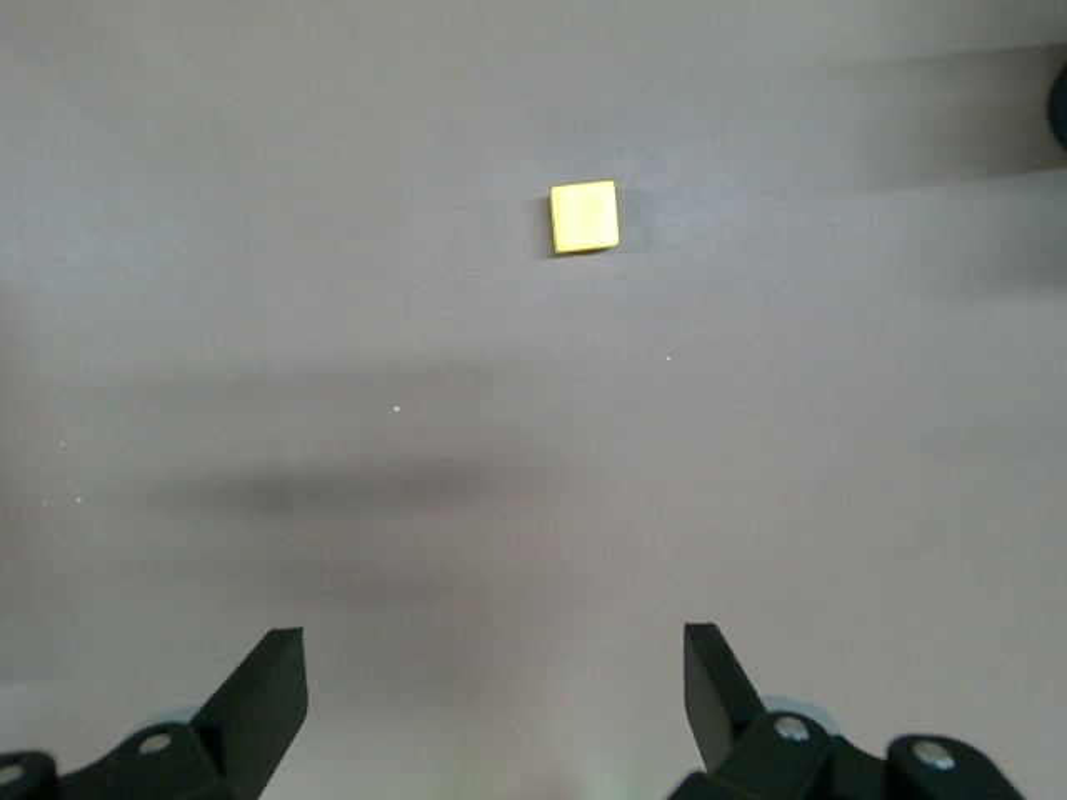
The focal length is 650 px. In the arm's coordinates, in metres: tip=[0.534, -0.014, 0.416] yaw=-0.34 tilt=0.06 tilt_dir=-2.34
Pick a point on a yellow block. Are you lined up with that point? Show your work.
Yellow block: at (584, 207)
Spot straight below the gripper: (533, 388)
Offset right in the picture ≈ 0.042 m
Offset up in the picture ≈ 0.148 m
Picture right, in the arm's axes = (cos(yaw), sin(yaw)) = (cos(-0.34), sin(-0.34)) = (0.943, -0.333)
Picture up, in the arm's axes = (-sin(yaw), cos(yaw)) = (0.333, 0.943)
Move = offset right · picture right + offset up · picture up = 0.042 · (0.943, -0.333) + 0.148 · (0.333, 0.943) = (0.089, 0.126) m
New position = tip + move = (0.534, -0.014) + (0.089, 0.126) = (0.623, 0.112) m
Length of the move = √(0.089² + 0.126²) = 0.154 m
Lined up (within 0.02 m)? 0.154 ≥ 0.02, so no
